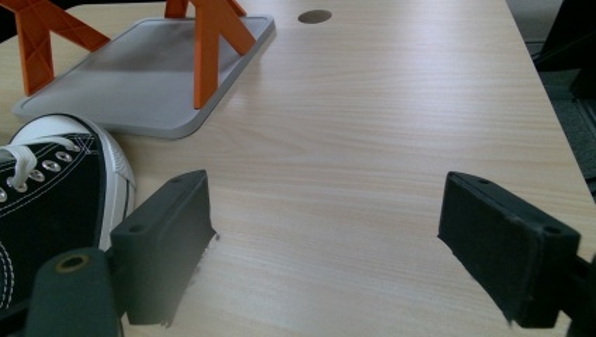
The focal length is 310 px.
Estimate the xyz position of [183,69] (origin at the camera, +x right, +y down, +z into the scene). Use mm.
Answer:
(-131, -116, 352)

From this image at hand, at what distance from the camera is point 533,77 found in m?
0.284

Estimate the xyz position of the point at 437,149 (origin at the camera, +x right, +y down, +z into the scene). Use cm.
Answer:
(11.0, -1.5, 23.7)

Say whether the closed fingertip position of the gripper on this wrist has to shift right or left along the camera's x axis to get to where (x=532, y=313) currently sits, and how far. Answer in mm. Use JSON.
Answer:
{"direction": "right", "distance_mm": 43}

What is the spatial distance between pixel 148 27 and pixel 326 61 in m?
0.297

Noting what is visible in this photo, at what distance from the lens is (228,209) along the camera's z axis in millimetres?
220

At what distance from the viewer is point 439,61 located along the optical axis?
1.048 ft

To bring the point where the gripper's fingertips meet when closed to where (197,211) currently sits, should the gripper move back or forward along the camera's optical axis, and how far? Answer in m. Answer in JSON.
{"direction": "back", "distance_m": 0.023}

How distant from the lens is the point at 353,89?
0.301 metres

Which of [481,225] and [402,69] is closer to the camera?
[481,225]

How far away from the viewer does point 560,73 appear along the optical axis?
1324 millimetres

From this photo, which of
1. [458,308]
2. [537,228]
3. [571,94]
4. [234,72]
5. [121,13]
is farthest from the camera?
[571,94]

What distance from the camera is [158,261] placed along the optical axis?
68 mm

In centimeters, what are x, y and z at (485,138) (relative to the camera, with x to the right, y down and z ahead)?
(15.0, -2.5, 24.0)

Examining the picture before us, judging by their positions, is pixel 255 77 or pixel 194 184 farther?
pixel 255 77

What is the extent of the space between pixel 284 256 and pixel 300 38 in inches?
11.76

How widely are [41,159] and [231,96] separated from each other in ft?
0.567

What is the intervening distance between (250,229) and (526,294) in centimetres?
16.3

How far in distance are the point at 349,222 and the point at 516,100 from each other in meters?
0.195

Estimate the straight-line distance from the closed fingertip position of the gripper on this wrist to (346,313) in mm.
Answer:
90

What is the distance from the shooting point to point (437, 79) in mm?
298

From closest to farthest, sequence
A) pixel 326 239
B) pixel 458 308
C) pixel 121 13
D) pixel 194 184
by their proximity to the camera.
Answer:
pixel 194 184
pixel 458 308
pixel 326 239
pixel 121 13

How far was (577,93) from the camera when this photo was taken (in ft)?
3.965

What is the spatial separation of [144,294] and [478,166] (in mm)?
230

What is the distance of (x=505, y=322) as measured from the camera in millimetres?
154

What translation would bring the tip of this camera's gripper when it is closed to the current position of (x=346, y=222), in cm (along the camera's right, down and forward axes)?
(2.4, 2.7, 9.1)

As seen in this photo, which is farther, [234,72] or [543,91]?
[234,72]
